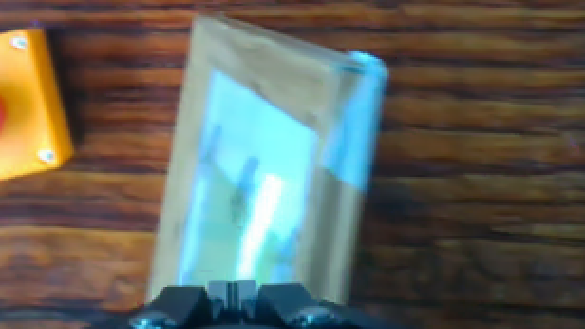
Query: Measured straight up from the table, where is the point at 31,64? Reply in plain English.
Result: Its height is 0.063m.
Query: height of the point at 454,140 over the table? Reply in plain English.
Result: Its height is 0.000m.
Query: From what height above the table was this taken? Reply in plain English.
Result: The camera is at 0.520m.
